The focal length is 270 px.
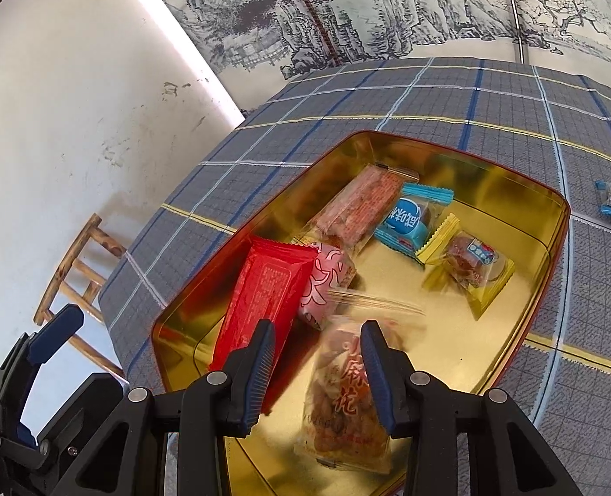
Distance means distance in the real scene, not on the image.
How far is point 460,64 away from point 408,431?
0.539 meters

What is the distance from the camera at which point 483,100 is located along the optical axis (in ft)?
0.836

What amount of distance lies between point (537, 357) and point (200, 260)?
1.012ft

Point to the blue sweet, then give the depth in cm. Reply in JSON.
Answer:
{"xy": [411, 218], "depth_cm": 16.5}

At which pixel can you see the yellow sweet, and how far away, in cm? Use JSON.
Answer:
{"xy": [472, 262], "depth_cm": 13.2}

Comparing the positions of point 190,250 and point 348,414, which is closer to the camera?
point 348,414

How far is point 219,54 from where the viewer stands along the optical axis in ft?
2.447

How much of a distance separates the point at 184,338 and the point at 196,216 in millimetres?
203

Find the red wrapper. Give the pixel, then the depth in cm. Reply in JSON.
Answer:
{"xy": [266, 297], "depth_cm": 16.5}

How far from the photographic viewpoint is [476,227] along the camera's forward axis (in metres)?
0.165

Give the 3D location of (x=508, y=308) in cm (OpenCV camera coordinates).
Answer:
(12.2, 3.6, 12.6)

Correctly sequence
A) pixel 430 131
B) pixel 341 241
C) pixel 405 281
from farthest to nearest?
1. pixel 430 131
2. pixel 341 241
3. pixel 405 281

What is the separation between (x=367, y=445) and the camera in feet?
0.333

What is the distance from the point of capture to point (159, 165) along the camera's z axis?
883 millimetres

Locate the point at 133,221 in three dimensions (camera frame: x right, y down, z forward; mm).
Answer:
(-644, -105, 859)

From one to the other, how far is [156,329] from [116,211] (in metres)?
0.871

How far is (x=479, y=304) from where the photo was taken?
12.7 centimetres

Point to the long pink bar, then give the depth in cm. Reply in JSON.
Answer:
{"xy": [358, 209], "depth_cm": 19.8}

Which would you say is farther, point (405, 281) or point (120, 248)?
point (120, 248)

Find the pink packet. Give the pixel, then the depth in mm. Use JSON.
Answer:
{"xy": [327, 281], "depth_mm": 164}

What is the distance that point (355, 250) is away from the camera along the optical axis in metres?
0.192

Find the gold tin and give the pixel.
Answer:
(551, 205)

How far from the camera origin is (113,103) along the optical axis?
66.7 cm
